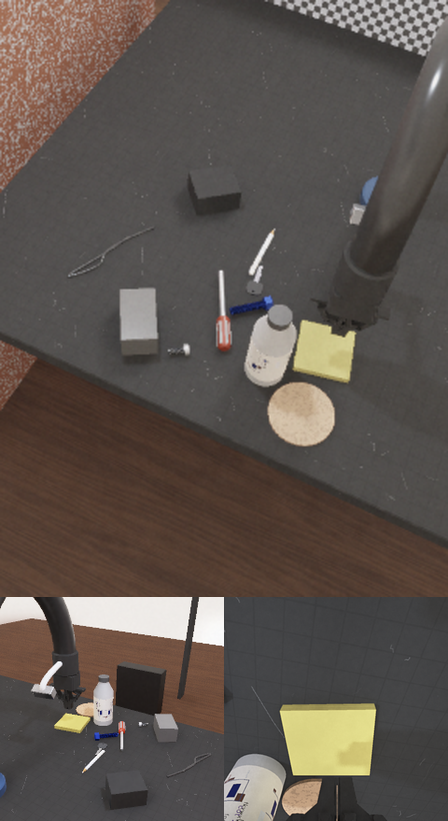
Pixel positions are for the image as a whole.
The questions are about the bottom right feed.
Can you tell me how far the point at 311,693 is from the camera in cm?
16.0

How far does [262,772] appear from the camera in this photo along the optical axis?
0.182 metres

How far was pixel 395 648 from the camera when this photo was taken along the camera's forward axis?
14.0cm

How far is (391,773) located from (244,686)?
0.554 ft

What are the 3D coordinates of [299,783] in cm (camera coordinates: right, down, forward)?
(-4.2, 8.4, 21.6)

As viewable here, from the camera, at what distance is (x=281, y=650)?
0.142m

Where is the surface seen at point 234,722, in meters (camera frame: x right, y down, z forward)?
(-0.094, 0.013, 0.177)

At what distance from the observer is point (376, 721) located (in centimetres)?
17.4

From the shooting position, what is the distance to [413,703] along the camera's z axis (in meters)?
0.164

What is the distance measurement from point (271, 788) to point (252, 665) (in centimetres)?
11.2

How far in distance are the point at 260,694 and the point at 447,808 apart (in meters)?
0.256

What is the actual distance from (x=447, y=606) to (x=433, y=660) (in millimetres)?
36

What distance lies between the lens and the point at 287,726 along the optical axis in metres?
0.166

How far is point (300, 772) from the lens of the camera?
0.196 meters

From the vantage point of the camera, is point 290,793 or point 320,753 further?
point 290,793
